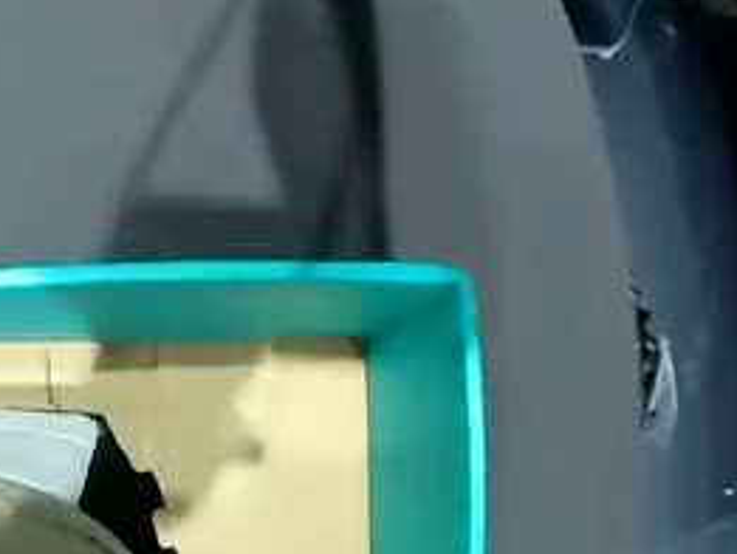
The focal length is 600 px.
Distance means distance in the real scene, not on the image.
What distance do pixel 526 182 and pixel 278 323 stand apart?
0.28 meters

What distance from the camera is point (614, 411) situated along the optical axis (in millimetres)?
502

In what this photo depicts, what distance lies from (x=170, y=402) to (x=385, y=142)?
0.838ft

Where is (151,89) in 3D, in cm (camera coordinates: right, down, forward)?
(-15.1, -14.3, 40.6)

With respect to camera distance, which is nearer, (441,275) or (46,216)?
(441,275)

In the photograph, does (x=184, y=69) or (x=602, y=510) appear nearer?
(x=184, y=69)

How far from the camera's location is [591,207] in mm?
537

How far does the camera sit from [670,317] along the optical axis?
5.571 ft

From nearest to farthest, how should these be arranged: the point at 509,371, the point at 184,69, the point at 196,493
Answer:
the point at 196,493 → the point at 184,69 → the point at 509,371

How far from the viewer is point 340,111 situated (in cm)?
45.7

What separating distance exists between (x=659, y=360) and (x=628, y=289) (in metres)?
0.88

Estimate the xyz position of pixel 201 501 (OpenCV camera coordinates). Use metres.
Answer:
(-0.104, 0.144, 0.354)

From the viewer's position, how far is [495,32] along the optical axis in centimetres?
54.4

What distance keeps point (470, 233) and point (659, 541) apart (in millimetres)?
1571

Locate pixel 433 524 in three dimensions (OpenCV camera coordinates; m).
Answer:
(0.041, 0.135, 0.316)

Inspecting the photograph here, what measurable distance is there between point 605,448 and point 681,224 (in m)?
1.60

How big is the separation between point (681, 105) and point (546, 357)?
1964 mm

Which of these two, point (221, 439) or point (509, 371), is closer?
point (221, 439)

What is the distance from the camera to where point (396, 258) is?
1.465ft

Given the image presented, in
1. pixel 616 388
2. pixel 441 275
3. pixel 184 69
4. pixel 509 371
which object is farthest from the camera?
pixel 616 388

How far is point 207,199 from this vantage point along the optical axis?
40.3cm

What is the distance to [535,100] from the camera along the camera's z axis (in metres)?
0.54

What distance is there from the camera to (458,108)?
1.646 ft
